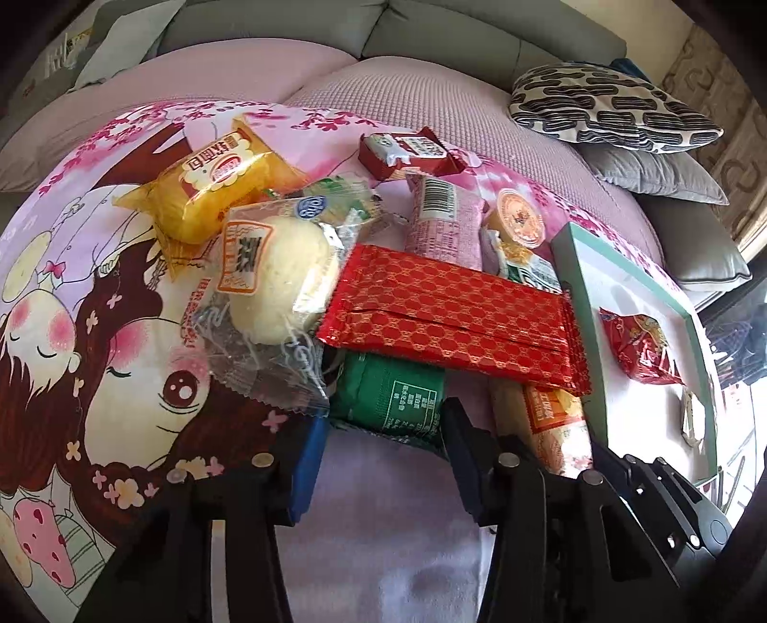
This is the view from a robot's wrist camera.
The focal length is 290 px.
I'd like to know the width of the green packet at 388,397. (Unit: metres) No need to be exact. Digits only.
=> 0.04
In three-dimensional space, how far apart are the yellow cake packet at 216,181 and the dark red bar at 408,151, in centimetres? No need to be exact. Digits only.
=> 15
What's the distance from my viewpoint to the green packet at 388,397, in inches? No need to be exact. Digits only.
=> 4
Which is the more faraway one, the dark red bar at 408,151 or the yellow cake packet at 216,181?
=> dark red bar
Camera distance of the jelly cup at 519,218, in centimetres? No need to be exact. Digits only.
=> 18
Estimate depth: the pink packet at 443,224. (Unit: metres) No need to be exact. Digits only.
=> 0.15
